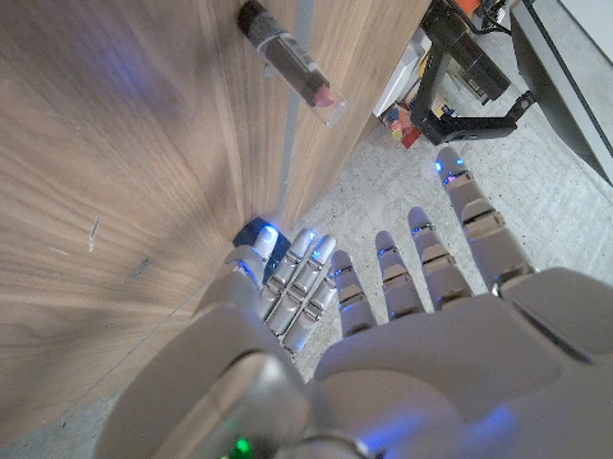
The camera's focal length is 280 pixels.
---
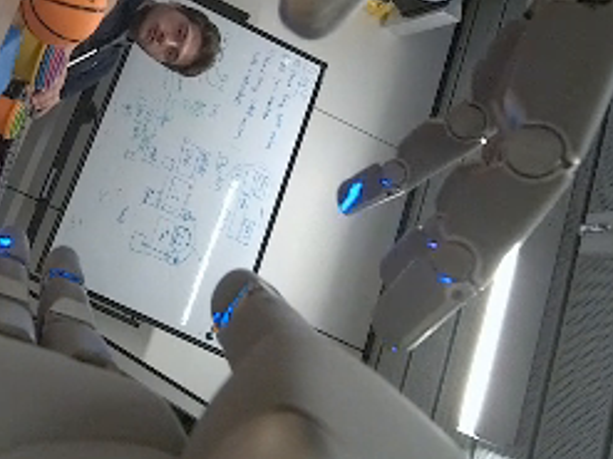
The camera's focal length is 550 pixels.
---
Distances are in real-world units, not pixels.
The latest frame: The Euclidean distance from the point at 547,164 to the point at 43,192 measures 189.3 cm.
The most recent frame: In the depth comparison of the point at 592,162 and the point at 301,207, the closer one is the point at 592,162.
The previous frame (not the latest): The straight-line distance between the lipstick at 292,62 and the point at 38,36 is 10.3 cm.
